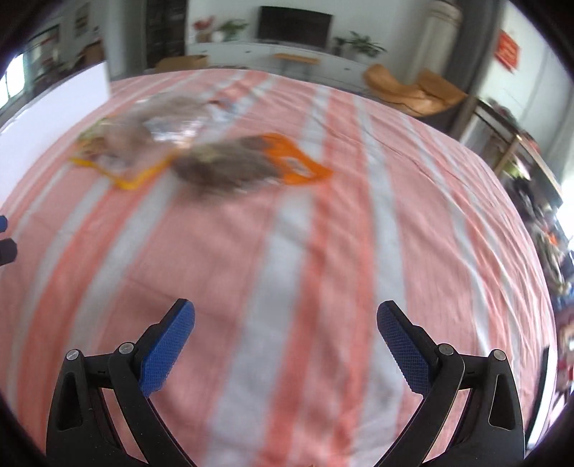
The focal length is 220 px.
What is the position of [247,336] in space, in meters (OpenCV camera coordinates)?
(-0.021, 0.055, 0.114)

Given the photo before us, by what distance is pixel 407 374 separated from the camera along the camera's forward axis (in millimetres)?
68

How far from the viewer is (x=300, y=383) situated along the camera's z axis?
0.102m

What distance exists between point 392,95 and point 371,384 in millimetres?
1817

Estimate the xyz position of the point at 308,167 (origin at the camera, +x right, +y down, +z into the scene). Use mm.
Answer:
(23, -68, 209)

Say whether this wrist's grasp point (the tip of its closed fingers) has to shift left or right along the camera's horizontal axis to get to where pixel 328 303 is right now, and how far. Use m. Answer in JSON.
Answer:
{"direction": "right", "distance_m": 0.026}

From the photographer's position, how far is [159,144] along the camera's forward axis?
0.207 meters

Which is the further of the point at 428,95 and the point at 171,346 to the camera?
the point at 428,95

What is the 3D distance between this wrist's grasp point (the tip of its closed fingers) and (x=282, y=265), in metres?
0.024

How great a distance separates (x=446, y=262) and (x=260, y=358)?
18.0 cm

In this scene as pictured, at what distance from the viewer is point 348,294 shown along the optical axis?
0.138 m

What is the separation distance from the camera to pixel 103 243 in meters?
0.129

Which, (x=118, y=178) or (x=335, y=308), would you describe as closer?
(x=335, y=308)

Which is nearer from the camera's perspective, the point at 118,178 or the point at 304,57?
the point at 118,178

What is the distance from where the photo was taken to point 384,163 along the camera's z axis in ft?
0.796

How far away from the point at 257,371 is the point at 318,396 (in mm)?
37

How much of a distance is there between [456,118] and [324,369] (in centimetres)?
263.7

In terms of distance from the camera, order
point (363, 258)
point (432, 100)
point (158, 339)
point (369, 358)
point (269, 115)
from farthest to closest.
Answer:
point (432, 100)
point (269, 115)
point (363, 258)
point (369, 358)
point (158, 339)

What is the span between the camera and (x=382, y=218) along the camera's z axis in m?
0.185

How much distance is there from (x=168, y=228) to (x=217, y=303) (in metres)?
0.069

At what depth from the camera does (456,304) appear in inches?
5.58

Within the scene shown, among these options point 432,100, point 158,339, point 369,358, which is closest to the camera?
point 158,339

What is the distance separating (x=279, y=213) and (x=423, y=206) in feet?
0.531

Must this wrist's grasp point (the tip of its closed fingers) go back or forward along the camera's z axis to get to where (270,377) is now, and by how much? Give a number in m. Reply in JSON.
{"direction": "back", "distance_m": 0.027}

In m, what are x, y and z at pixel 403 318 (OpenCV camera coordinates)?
(0.053, 0.036, 0.083)

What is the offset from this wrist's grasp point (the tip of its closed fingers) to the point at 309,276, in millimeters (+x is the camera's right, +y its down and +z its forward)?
(15, -11, 13)

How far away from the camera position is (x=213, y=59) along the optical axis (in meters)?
2.031
